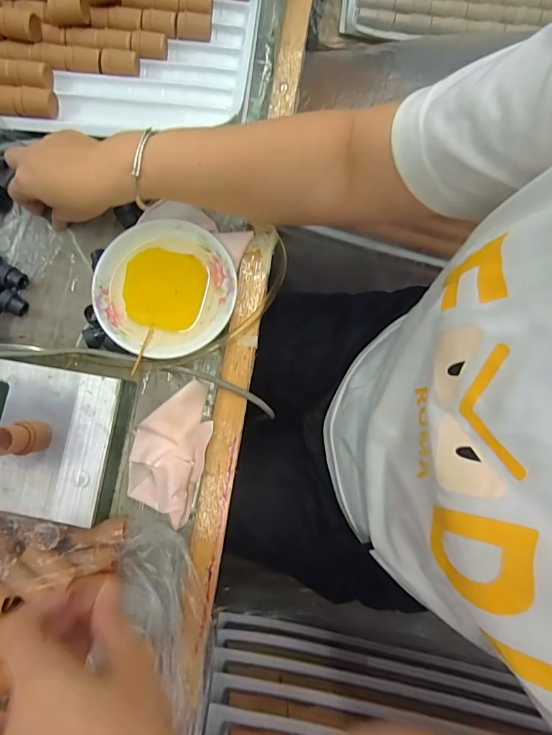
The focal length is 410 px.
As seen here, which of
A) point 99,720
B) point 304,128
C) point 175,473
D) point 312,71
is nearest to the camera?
point 99,720

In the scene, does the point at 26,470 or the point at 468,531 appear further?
the point at 26,470

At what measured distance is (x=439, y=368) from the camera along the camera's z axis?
0.263 metres

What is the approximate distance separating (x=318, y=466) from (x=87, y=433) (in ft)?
0.790

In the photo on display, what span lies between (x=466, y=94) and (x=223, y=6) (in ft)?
1.091

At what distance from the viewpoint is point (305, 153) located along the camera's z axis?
1.027 ft

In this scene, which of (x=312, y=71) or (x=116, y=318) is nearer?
(x=116, y=318)

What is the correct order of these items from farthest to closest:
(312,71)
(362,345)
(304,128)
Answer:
1. (312,71)
2. (362,345)
3. (304,128)

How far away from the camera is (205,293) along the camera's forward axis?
0.390m

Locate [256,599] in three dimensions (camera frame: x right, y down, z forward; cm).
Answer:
(-3.9, 32.9, 62.3)

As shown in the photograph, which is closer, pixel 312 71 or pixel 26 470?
pixel 26 470

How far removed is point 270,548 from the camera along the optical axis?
0.471 meters

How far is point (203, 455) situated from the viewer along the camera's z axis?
1.265ft

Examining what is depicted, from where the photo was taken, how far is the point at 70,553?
0.331 meters

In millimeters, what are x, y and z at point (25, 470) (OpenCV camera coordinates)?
(-211, 84, 321)

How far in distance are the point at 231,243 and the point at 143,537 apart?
0.283m

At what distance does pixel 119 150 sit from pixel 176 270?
0.114 m

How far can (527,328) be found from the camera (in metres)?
0.218

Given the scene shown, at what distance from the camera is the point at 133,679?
0.213 m

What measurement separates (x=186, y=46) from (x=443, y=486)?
1.522 ft

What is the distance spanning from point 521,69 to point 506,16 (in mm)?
675

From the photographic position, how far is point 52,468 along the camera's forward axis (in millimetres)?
328

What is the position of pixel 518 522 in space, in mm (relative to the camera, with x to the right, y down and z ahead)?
(105, 68, 211)
